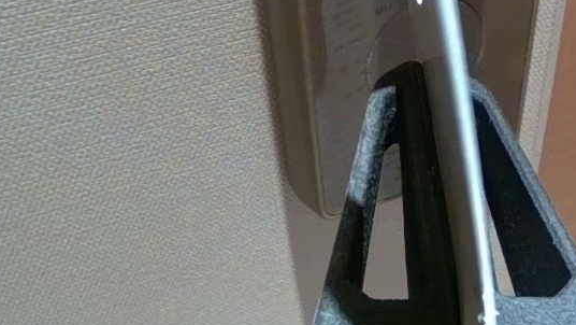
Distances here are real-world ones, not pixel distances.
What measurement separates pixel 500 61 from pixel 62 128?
0.128 meters

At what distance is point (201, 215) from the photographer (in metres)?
0.232

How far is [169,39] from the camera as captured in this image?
190 millimetres

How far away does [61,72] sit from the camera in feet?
0.610

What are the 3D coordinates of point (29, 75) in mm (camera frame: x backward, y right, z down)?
(-184, -65, -22)

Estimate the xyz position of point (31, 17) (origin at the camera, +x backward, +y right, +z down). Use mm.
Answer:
(-175, -62, -35)

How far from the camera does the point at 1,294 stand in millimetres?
224

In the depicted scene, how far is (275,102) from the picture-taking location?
0.697 ft

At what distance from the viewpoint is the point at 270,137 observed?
22.0cm

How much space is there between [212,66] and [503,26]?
3.32 inches

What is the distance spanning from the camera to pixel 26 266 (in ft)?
0.724

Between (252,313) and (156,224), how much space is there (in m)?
0.063

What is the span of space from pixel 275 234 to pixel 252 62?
0.072 meters

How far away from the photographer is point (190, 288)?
25.1cm

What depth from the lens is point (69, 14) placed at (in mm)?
177

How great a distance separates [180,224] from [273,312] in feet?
0.211

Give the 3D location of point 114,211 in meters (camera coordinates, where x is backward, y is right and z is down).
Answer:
(-0.220, -0.052, 0.014)
